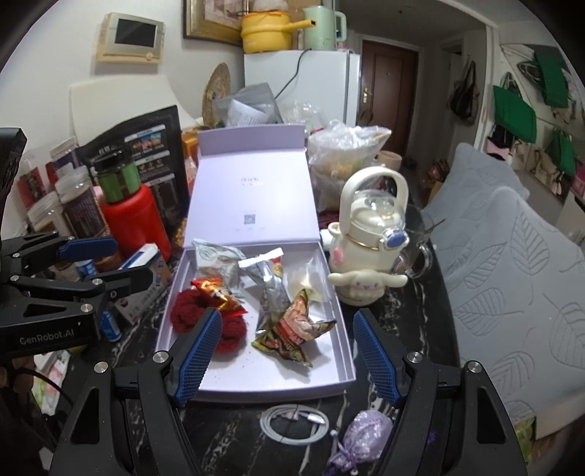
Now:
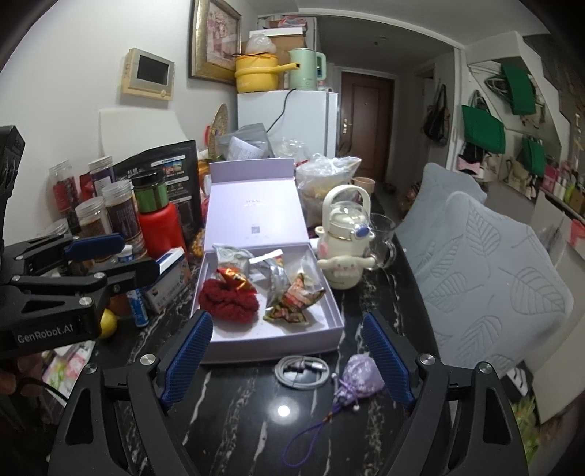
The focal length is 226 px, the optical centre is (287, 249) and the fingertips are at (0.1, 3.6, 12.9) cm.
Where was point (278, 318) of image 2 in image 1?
[270, 349]
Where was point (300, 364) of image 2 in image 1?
[293, 415]
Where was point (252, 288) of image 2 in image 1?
[238, 307]
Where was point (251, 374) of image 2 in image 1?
[231, 419]
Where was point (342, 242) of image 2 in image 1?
[365, 250]
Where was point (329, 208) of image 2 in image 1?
[350, 200]
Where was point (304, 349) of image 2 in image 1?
[300, 397]
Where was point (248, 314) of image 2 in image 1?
[230, 343]
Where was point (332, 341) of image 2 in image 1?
[337, 388]
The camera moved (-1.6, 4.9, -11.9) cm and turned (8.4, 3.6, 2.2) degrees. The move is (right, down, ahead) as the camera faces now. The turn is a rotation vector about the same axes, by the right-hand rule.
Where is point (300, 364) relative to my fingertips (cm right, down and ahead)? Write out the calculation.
Same point in image 1: (293, 415)
Lens distortion: too large to triangulate
Depth ≈ 29.1 cm
Right of the camera ≈ 1.8 cm
Down from the camera ≈ 16.3 cm
Offset = (right, down, depth) − fingertips = (1.8, 16.3, 29.1) − (0.1, 3.6, 12.9) = (1.7, 12.7, 16.2) cm
Between the fingers? no
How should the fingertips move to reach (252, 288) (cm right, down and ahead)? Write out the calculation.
Same point in image 1: (238, 307)
Lens distortion: small
With the camera's turn undone = (238, 307) rotated by (-8.4, -3.6, -2.2) degrees = (223, 348)
Shift in y = 348 − 288 = 60 px
Pixels from centre = 348 − 249 = 99 px
Depth = (focal length × move down − pixels from centre × move ahead) ÷ shift = (226 × 4.9 − 99 × (-11.9)) ÷ 60 = (1107.4 − (-1178.1)) ÷ 60 = 2285.5 ÷ 60 = 38.1 cm
Right of the camera ≈ -6.1 cm
Down from the camera ≈ 6.7 cm
Offset = (right, down, depth) − fingertips = (-6.1, 6.7, 38.1) − (0.1, 3.6, 12.9) = (-6.2, 3.1, 25.2) cm
Between the fingers? no
